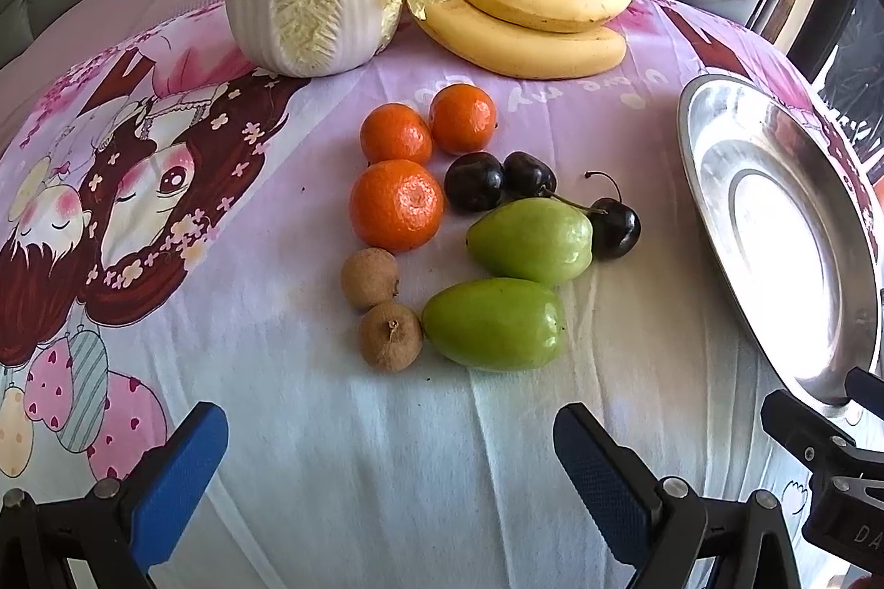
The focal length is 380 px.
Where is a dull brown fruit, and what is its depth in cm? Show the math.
Location: (389, 330)
Endpoints: (391, 301), (391, 371)
Span in pixels = 371 - 301 = 70 px
True span ≈ 2.7 cm
Distance = focal length × true span / span in pixels = 380 × 2.7 / 70 = 14.7 cm
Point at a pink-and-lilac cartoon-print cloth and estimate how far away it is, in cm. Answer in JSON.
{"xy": [159, 240], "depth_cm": 19.4}
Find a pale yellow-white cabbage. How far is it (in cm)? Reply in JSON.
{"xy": [298, 0], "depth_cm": 15.0}
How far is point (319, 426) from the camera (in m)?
0.15
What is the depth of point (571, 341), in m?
0.15
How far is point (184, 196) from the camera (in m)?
0.20
